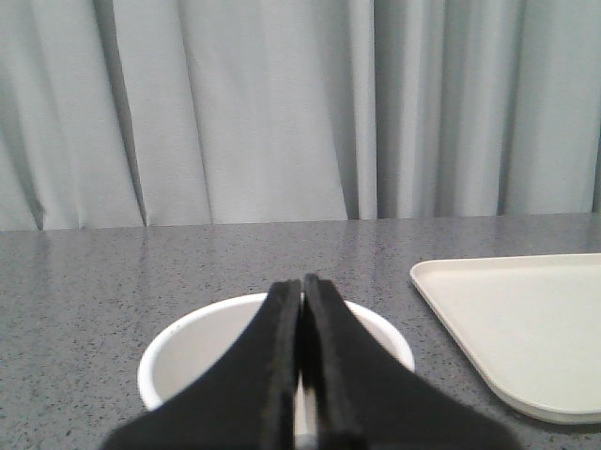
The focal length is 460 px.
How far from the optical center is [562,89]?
63.2 centimetres

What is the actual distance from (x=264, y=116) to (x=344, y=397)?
1.851 ft

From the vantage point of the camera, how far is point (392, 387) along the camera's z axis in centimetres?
6.9

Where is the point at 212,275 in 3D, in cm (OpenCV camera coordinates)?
(-8.9, 7.2, 46.6)

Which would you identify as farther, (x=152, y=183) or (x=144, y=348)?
(x=152, y=183)

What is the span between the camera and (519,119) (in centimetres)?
66.3

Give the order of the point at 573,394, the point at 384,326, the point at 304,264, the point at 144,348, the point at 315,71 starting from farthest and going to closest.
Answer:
1. the point at 315,71
2. the point at 304,264
3. the point at 144,348
4. the point at 573,394
5. the point at 384,326

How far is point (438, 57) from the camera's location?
626 millimetres

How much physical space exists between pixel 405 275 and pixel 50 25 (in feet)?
1.64

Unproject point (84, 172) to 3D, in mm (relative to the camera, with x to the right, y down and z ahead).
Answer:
(-283, -41, 604)

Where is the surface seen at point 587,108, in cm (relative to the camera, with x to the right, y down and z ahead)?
(38.7, -13.0, 62.9)

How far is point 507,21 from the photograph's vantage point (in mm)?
596

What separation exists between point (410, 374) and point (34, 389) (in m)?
0.30

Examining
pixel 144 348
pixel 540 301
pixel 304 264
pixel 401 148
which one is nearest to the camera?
pixel 144 348

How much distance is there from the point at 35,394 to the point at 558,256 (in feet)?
1.48

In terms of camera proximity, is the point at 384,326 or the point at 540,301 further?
the point at 540,301

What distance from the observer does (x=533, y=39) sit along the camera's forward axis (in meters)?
0.63

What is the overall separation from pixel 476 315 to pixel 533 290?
7.9 centimetres

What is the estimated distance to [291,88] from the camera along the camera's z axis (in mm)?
594

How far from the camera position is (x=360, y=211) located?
0.66 metres

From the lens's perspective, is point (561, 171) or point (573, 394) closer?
point (573, 394)

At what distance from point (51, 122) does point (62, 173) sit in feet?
0.22

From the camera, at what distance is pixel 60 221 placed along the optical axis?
2.069ft
